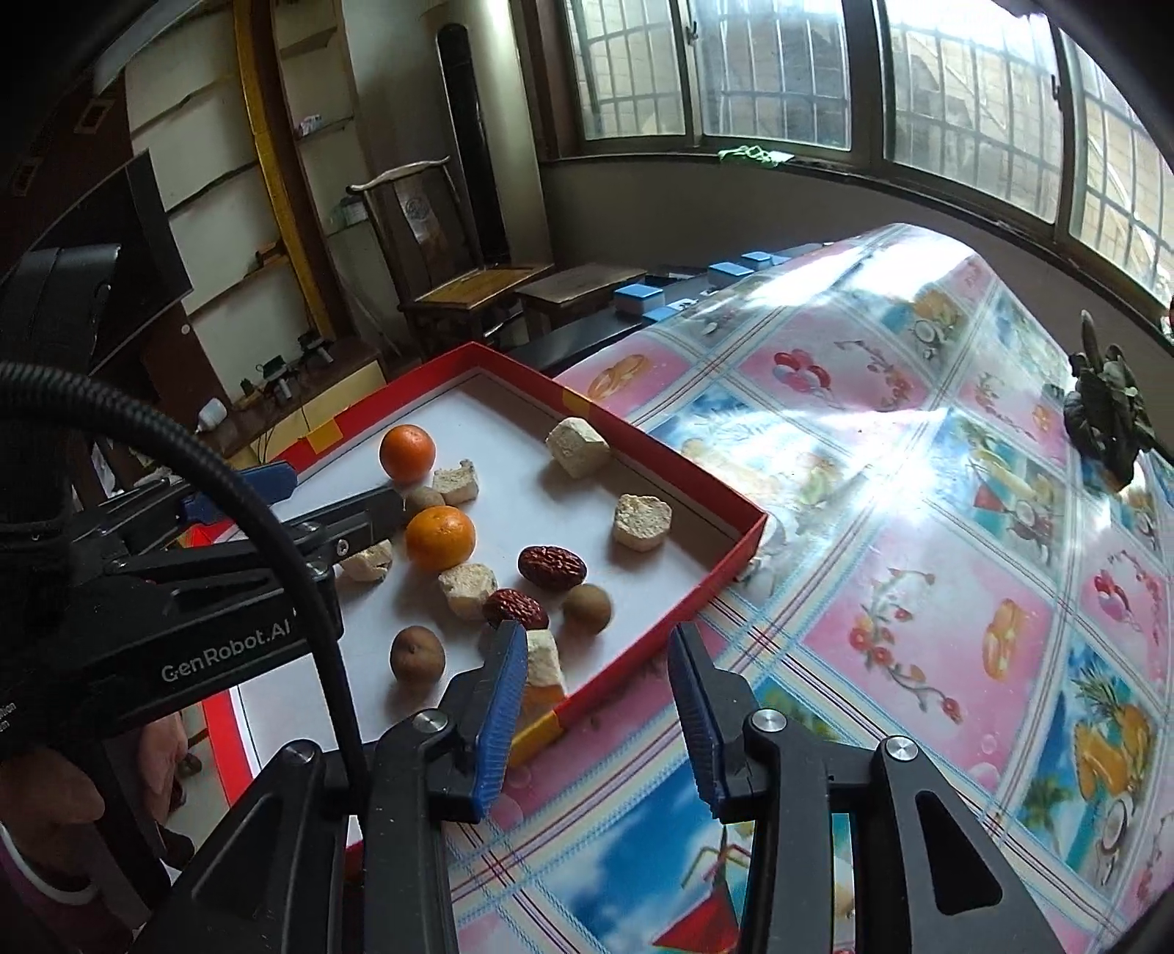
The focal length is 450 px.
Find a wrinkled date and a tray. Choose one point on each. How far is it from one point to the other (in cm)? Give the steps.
Wrinkled date: at (552, 568), depth ≈ 19.3 cm
Tray: at (483, 405), depth ≈ 30.9 cm
Offset across the image ≈ 11.9 cm
Depth offset = 30.9 − 19.3 = 11.6 cm
Total distance = √(offset across the image² + depth offset²) = √(11.9² + 11.6²) = 16.6 cm
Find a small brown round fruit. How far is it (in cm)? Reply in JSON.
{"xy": [417, 654], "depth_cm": 16.2}
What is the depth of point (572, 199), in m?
1.546
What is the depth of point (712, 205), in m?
1.189
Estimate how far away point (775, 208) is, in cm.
104.7
